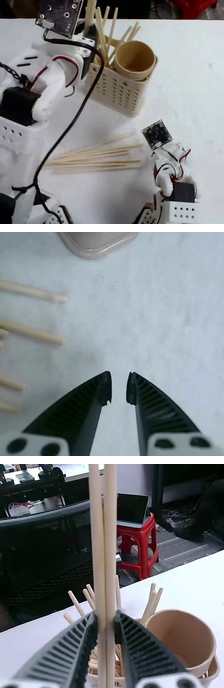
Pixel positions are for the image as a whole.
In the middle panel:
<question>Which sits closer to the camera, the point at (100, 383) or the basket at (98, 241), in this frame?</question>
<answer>point at (100, 383)</answer>
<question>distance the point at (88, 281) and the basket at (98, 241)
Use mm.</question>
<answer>38</answer>
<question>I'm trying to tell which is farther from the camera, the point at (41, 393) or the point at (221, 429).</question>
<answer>point at (221, 429)</answer>
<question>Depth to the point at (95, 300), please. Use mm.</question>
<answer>214</answer>
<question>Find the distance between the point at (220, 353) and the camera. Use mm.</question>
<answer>252</answer>
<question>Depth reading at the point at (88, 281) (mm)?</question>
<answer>213</answer>
